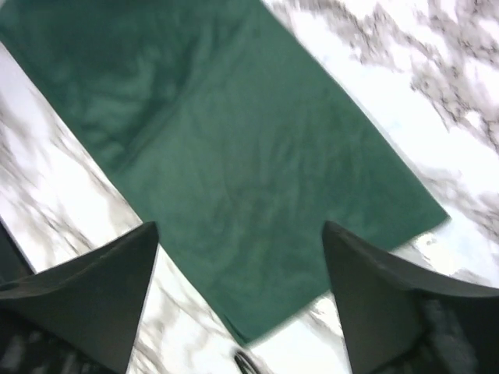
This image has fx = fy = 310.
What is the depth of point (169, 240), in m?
0.33
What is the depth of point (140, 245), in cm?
12.7
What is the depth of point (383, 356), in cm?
8.3
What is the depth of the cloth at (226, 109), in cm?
32.1
